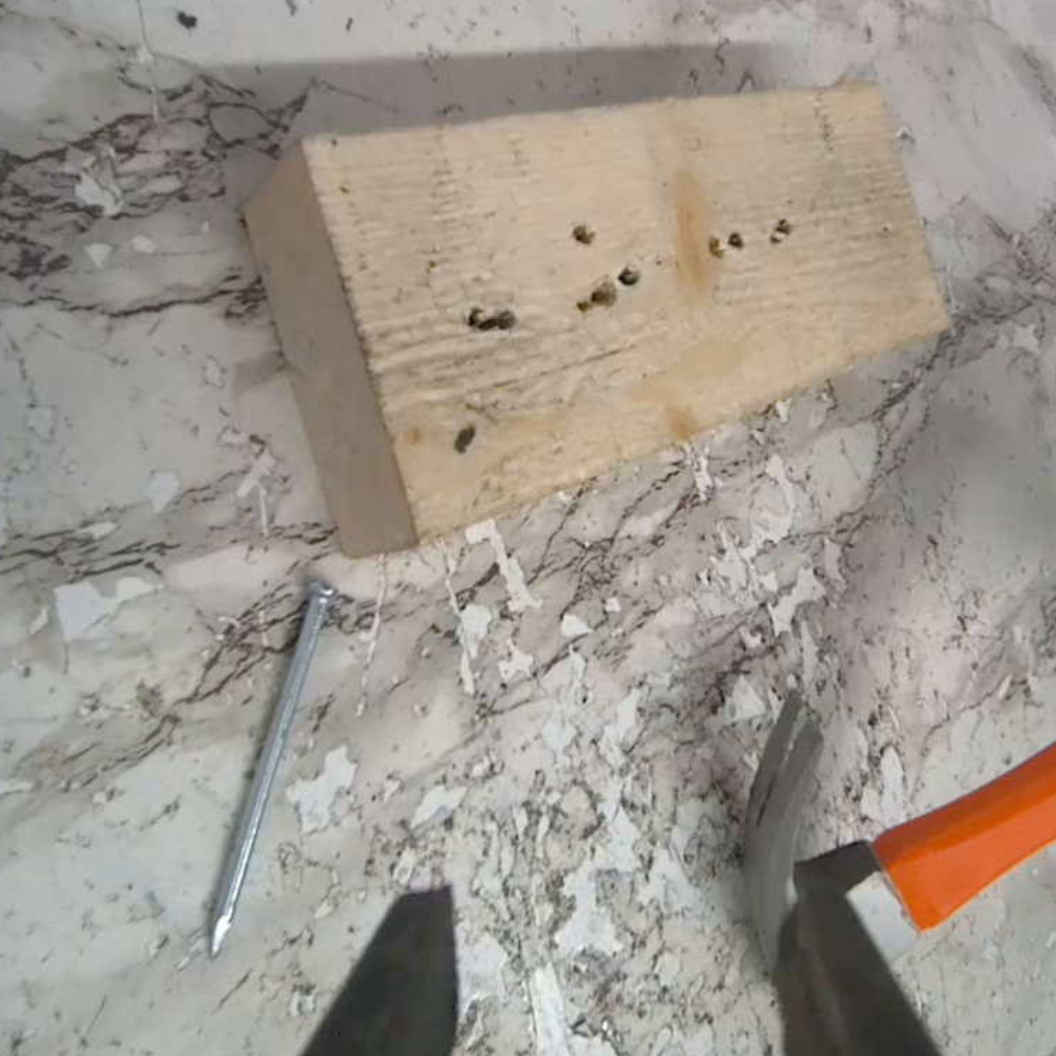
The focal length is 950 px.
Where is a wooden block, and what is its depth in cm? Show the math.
Position in the image: (554, 290)
Endpoints: (551, 114), (650, 451)
Span in pixels = √((650 − 551)² + (451 − 114)²) = 351 px
Actual span ≈ 7.7 cm
Depth = focal length × actual span ÷ span in pixels = 950 × 7.7 ÷ 351 = 20.8 cm
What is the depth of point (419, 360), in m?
0.191
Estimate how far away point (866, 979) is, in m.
0.080
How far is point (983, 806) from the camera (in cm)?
21.4
